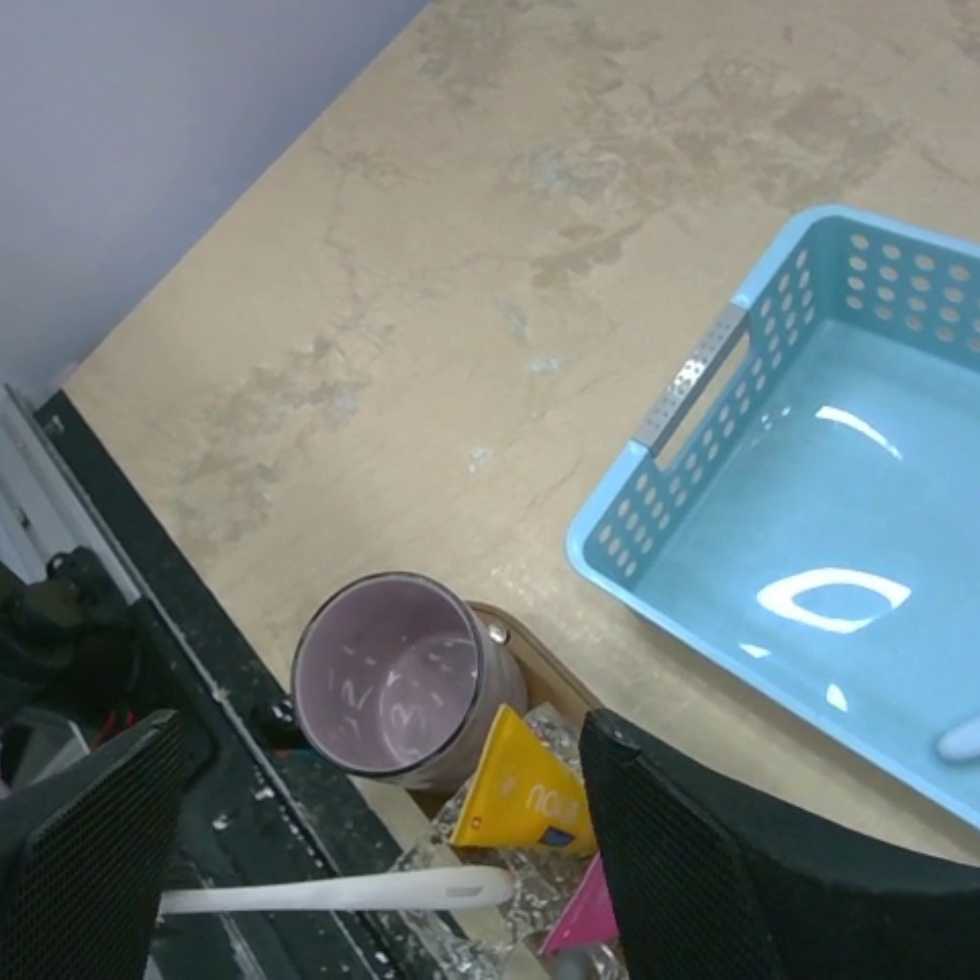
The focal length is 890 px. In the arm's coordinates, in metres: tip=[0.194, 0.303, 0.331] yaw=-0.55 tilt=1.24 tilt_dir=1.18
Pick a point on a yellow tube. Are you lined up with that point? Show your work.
Yellow tube: at (523, 811)
Spot straight below the gripper: (675, 864)
Offset right in the picture ≈ -0.029 m
Offset up in the picture ≈ 0.008 m
Picture right, in the arm's axes = (cos(yaw), sin(yaw)) = (cos(-0.55), sin(-0.55)) = (0.853, -0.523)
Picture up, in the arm's axes = (-sin(yaw), cos(yaw)) = (0.523, 0.853)
Move = offset right × picture right + offset up × picture up = -0.029 × (0.853, -0.523) + 0.008 × (0.523, 0.853) = (-0.021, 0.022) m
New position = tip + move = (0.194, 0.303) + (-0.021, 0.022) = (0.173, 0.325) m
Distance to move = √((-0.021)² + 0.022²) = 0.030 m
Lined up (within 0.02 m)? 0.030 ≥ 0.02, so no
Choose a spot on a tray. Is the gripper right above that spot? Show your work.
Tray: at (925, 525)
Spot straight below the gripper: (675, 864)
Offset right in the picture ≈ 0.137 m
Offset up in the picture ≈ 0.142 m
Picture right, in the arm's axes = (cos(yaw), sin(yaw)) = (cos(-0.55), sin(-0.55)) = (0.853, -0.523)
Picture up, in the arm's axes = (-sin(yaw), cos(yaw)) = (0.523, 0.853)
Move = offset right × picture right + offset up × picture up = 0.137 × (0.853, -0.523) + 0.142 × (0.523, 0.853) = (0.191, 0.049) m
New position = tip + move = (0.194, 0.303) + (0.191, 0.049) = (0.385, 0.352) m
Distance to move = √(0.191² + 0.049²) = 0.197 m
Lined up (within 0.02 m)? 0.197 ≥ 0.02, so no
